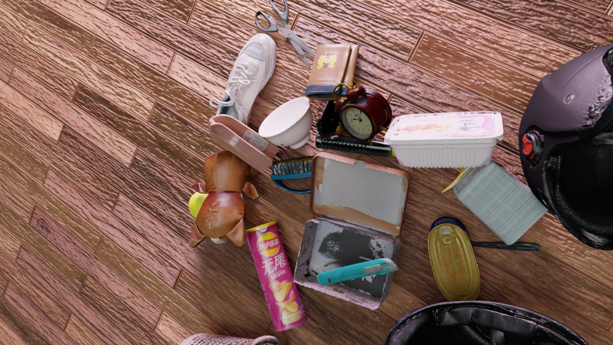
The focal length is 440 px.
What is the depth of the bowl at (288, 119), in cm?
86.7
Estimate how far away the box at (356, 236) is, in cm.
81.1
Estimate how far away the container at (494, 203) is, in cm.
71.2
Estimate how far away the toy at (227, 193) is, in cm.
89.6
